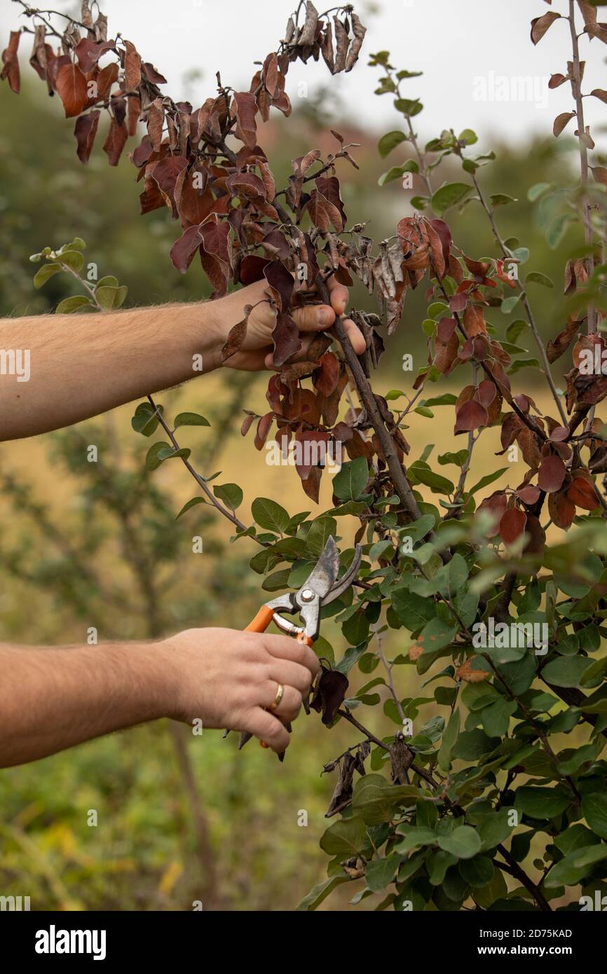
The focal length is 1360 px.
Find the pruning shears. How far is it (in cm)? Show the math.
Pixel: (307, 602)
Edges: (239, 746), (356, 546)
Span in pixels = sqrt((356 - 239)^2 + (746 - 546)^2) = 232 px
True span ≈ 18.5 cm
Depth = focal length * true span / span in pixels = 1360 * 18.5 / 232 = 108.4 cm
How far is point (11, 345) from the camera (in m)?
1.333
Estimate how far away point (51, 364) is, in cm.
130.0
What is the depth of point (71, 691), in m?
1.010
